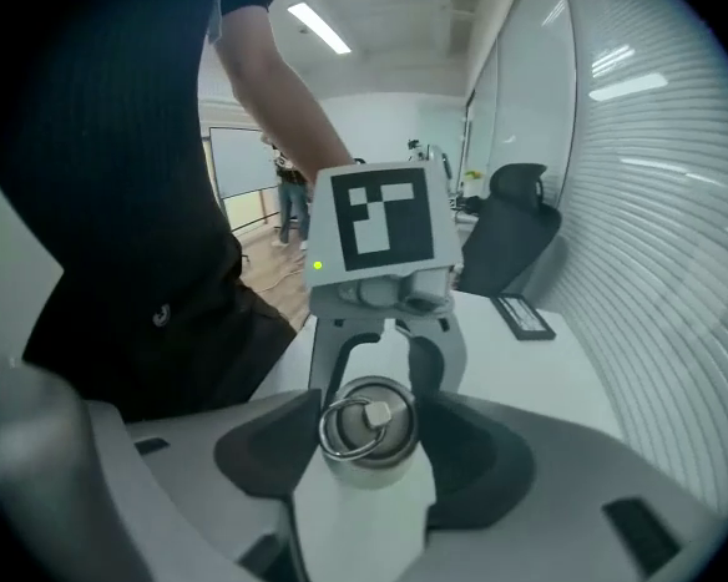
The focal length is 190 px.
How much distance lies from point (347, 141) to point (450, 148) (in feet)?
6.584

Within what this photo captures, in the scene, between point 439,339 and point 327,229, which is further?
point 439,339

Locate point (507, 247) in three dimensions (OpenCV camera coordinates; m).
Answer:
(0.530, -0.168, 0.583)

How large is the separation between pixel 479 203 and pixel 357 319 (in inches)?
49.65

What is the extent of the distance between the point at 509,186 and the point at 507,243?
240mm

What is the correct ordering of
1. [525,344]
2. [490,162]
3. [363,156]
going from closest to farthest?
[525,344] < [490,162] < [363,156]

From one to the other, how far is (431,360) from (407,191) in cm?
13.4

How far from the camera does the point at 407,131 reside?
2861 millimetres

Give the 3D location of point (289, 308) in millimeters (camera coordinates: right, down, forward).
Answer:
(-678, 156, 1649)

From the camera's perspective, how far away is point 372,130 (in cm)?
302.4

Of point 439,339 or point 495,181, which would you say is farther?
point 495,181

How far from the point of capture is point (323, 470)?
0.154m

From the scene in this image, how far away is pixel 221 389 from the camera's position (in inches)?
7.41

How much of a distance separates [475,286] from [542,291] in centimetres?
27.3

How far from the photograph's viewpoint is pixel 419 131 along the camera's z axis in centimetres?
279.1

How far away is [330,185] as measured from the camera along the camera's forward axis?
3.66 inches

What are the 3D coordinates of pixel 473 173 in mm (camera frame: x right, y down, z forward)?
(895, -988, 1291)

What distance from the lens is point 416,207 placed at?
0.096 meters

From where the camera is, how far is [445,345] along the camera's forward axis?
133 mm

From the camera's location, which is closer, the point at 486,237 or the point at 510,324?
the point at 510,324

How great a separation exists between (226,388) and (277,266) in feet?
7.837

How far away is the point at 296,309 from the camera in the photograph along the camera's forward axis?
5.358ft

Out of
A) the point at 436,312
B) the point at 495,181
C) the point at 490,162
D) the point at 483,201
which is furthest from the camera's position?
the point at 490,162
